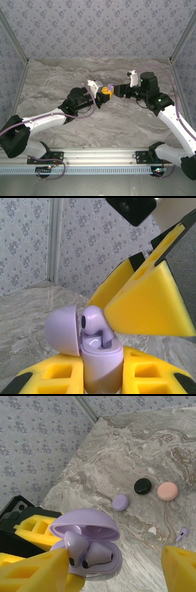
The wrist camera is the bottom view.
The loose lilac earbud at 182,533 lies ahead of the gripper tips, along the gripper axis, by 19.0 cm.
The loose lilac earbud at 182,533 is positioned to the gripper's right.
